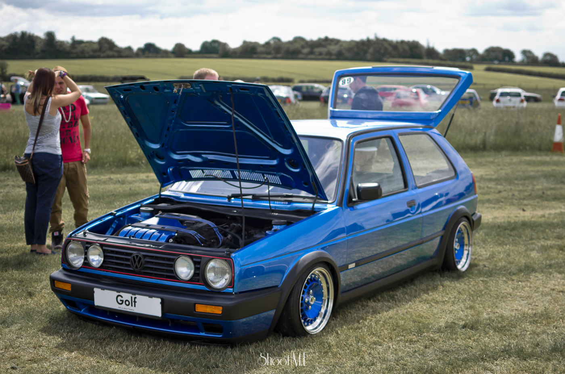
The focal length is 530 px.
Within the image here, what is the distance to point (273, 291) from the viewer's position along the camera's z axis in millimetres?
3395

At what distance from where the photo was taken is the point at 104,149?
12109mm

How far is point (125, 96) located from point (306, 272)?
6.03ft

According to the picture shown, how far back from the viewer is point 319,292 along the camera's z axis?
3830 millimetres

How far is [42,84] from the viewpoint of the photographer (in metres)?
5.17

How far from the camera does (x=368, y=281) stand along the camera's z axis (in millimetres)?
4285

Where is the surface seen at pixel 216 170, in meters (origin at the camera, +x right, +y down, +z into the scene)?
(-0.52, -0.13, 4.23)

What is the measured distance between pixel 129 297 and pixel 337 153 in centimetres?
192

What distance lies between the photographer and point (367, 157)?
4.57m

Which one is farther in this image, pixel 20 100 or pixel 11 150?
pixel 20 100

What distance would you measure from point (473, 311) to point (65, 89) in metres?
4.58

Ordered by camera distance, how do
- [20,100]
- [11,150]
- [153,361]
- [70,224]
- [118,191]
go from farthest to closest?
[20,100]
[11,150]
[118,191]
[70,224]
[153,361]

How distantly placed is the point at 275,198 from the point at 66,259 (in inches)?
62.3

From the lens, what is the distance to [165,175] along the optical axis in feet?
14.8

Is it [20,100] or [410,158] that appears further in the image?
[20,100]

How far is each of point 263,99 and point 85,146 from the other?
3.51m

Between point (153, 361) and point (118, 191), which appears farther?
point (118, 191)

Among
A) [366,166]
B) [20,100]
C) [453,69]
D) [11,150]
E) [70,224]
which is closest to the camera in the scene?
[366,166]

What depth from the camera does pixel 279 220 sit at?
394 cm

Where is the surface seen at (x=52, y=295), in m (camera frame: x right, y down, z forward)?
(-1.95, 0.92, 4.49)

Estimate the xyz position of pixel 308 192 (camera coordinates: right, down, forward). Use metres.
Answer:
(0.19, 0.04, 3.99)

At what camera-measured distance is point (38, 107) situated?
17.1 feet

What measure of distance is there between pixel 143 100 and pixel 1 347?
1927 millimetres
